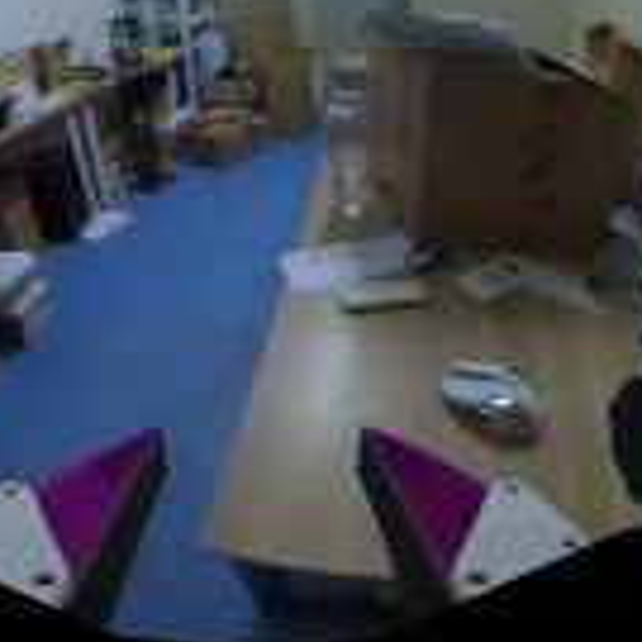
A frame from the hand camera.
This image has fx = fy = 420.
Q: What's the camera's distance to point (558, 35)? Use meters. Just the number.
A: 2.68
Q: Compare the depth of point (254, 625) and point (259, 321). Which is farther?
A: point (259, 321)
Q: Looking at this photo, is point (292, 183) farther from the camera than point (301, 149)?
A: No
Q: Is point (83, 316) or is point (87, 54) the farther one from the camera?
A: point (87, 54)
